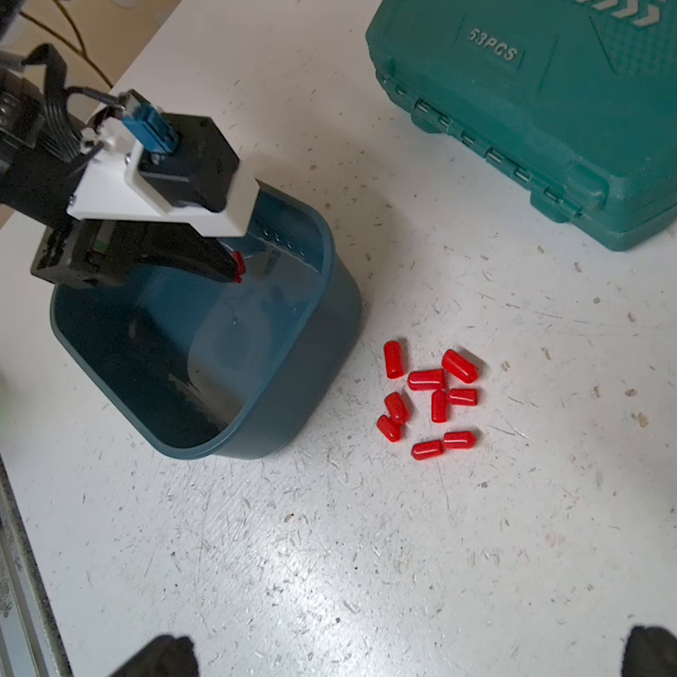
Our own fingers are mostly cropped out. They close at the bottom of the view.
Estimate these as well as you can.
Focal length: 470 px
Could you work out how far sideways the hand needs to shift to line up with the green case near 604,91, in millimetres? That's 104 mm to the right.
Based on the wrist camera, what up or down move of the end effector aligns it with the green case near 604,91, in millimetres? Should be 112 mm up.
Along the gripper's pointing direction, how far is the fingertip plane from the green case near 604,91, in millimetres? 219 mm from the fingertips.
